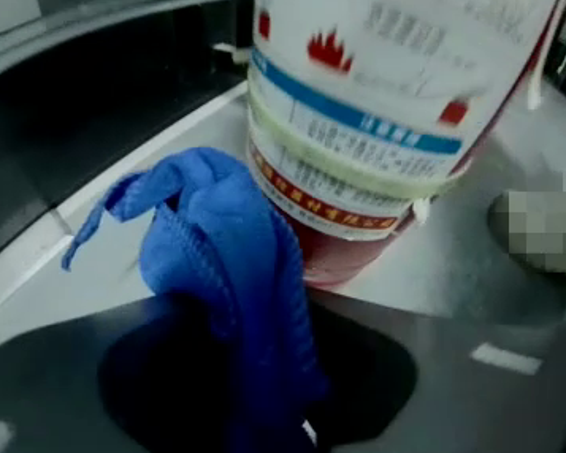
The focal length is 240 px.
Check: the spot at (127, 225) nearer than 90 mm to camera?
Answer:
no
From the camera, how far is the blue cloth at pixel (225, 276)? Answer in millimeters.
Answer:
around 84 mm
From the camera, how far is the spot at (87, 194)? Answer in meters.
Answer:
around 0.237 m
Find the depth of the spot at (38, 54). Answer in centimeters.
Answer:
around 10.5 cm
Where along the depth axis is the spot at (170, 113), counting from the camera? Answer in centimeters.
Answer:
around 30.3 cm
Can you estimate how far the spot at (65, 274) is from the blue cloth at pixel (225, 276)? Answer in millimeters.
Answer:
around 225 mm
